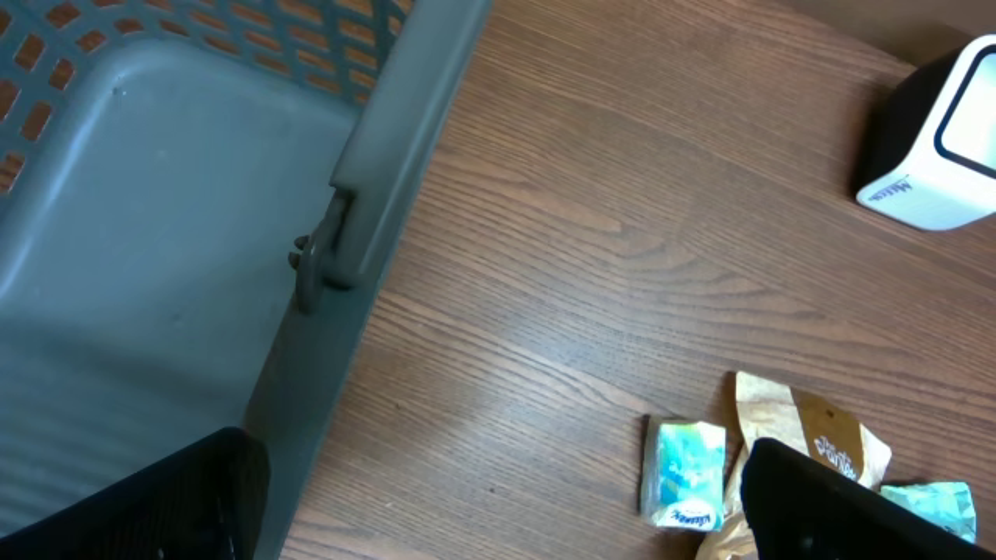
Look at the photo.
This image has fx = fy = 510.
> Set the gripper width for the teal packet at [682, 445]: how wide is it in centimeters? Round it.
6 centimetres
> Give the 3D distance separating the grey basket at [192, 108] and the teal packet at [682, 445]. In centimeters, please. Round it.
42 centimetres
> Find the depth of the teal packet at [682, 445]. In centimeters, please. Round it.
35 centimetres
